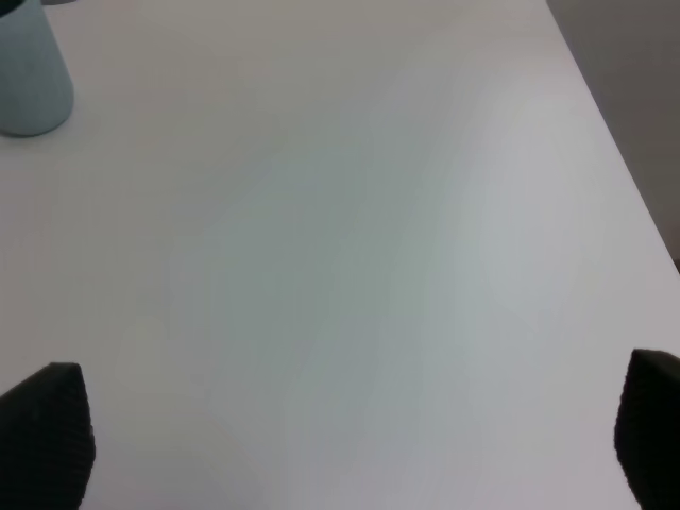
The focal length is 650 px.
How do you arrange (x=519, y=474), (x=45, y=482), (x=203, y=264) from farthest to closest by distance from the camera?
1. (x=203, y=264)
2. (x=519, y=474)
3. (x=45, y=482)

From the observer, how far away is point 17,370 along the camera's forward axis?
1.222ft

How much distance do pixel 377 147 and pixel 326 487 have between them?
270 millimetres

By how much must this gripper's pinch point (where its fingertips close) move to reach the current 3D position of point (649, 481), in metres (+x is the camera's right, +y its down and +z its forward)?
(0.051, 0.009, -0.007)

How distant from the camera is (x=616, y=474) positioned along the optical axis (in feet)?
1.183

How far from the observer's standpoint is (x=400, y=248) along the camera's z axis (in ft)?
1.476

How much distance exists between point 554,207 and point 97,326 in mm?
329

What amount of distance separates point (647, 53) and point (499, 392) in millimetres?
625

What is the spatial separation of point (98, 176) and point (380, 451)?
0.280m

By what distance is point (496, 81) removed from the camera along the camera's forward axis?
0.577 metres

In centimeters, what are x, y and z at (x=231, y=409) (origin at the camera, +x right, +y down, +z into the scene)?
(-6.3, 8.7, 36.7)

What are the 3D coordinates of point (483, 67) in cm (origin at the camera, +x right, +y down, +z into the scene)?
(12.8, -17.0, 58.8)

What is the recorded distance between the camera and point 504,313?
1.383 ft

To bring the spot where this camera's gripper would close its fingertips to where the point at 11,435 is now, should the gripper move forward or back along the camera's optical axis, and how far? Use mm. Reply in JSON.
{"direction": "back", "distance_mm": 28}

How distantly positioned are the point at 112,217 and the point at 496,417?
284 millimetres

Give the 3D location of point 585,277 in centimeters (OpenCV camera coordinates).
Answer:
(16.7, 1.5, 44.5)

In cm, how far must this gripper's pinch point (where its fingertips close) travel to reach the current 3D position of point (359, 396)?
26.3

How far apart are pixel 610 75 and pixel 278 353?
66.2 centimetres

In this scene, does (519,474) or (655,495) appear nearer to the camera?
(655,495)

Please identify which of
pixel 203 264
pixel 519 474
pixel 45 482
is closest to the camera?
pixel 45 482

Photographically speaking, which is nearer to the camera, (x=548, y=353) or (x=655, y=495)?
(x=655, y=495)

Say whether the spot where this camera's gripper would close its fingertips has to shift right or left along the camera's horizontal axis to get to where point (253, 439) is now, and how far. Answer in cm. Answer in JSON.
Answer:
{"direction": "left", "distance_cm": 5.1}

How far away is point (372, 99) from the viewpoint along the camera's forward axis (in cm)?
54.9

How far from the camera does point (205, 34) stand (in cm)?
58.8

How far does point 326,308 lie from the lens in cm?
41.4

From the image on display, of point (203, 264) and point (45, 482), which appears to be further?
point (203, 264)

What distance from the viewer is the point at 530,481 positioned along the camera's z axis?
35.4cm
